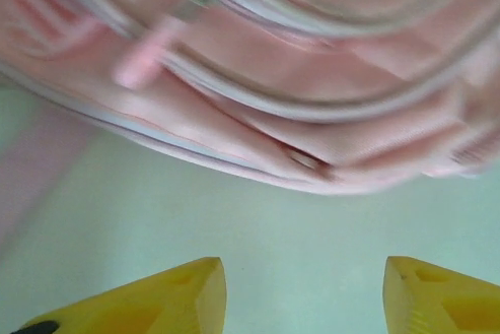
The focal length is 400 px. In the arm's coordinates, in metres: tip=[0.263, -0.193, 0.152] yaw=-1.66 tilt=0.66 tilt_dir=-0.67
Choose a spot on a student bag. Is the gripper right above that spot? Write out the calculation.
Student bag: pixel (307, 69)
Going straight down, the gripper lands at: (206, 213)
Error right in the picture ≈ 0.024 m
Error up in the picture ≈ 0.062 m
Picture right, in the arm's axes = (cos(yaw), sin(yaw)) = (cos(-1.66), sin(-1.66)) = (-0.089, -0.996)
Picture up, in the arm's axes = (-sin(yaw), cos(yaw)) = (0.996, -0.089)
Move = error right · picture right + error up · picture up = 0.024 · (-0.089, -0.996) + 0.062 · (0.996, -0.089) = (0.060, -0.029) m
Target = tip + move = (0.263, -0.193) + (0.060, -0.029) = (0.323, -0.222) m
Length of the move = √(0.060² + (-0.029)²) = 0.067 m
Lined up (within 0.02 m)? 0.067 ≥ 0.02, so no
